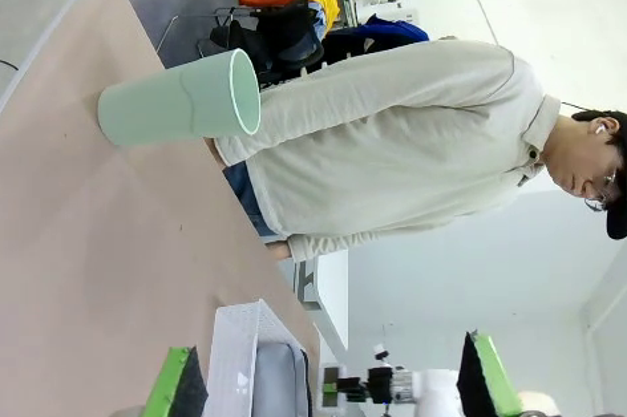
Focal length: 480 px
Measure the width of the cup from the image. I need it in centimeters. 7.1 cm.
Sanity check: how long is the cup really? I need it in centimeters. 17.0 cm.
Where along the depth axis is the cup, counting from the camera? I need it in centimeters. 44.3 cm.
